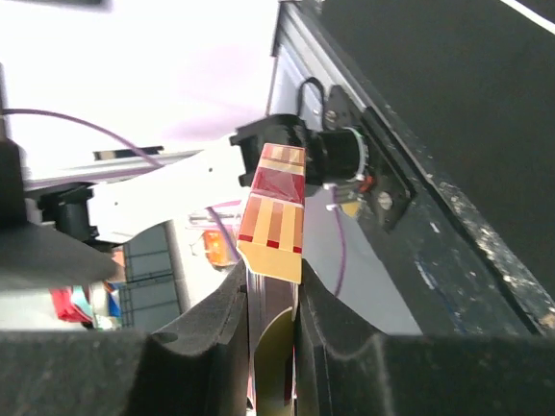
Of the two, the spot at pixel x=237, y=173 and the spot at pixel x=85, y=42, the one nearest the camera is the spot at pixel x=237, y=173.
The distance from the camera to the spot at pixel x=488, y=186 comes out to 30 cm.
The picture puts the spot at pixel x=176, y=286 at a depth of 229 cm.
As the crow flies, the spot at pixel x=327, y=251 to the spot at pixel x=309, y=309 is 52 cm.
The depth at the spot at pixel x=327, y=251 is 60 cm.
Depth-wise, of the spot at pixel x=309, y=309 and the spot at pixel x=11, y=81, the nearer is the spot at pixel x=309, y=309.
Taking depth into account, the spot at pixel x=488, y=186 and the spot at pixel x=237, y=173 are 23 cm apart.
